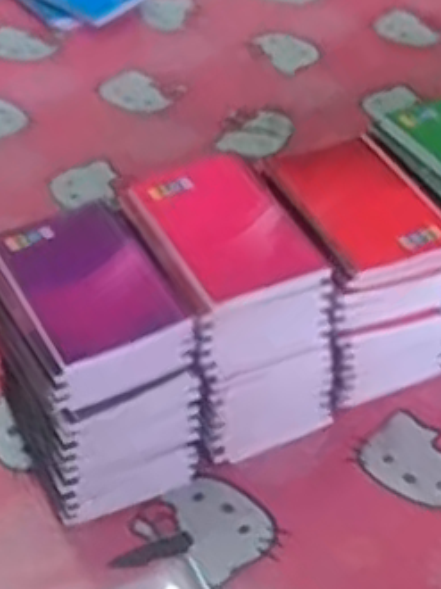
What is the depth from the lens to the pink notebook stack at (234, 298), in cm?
73.6
